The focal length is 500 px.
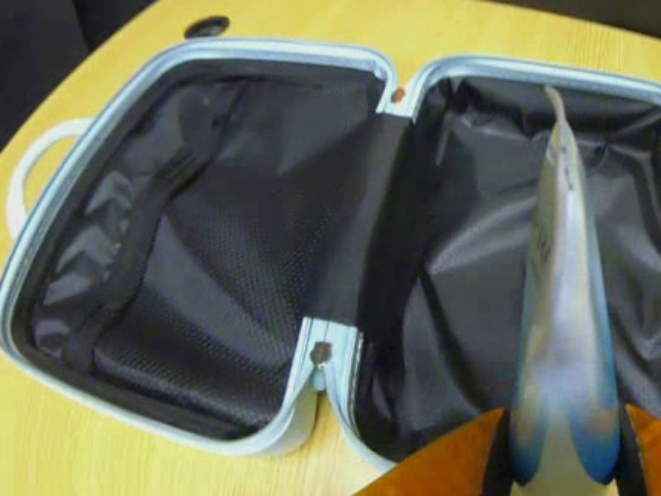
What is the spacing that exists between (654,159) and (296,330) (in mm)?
299

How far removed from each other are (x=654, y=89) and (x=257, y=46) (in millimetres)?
318

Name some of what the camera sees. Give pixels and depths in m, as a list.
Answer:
- pale blue suitcase (362,373): 0.222 m

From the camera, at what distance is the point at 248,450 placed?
20.6cm

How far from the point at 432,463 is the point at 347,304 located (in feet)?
0.413

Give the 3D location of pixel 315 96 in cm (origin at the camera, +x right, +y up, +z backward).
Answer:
(-1.8, 12.2, -34.6)

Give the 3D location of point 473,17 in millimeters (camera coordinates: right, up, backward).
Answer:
(134, 284, -459)

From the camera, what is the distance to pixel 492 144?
1.140 ft

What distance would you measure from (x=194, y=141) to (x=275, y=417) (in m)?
0.222

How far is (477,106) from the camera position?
0.347 metres

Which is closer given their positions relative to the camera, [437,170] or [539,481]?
[539,481]

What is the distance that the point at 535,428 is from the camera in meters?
0.097

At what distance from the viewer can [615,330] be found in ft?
0.826

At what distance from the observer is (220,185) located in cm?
31.1

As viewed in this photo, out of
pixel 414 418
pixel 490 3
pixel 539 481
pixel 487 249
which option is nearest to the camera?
pixel 539 481

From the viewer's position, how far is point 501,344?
0.263 m

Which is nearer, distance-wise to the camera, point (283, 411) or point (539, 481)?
point (539, 481)

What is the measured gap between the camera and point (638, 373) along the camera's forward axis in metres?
0.236
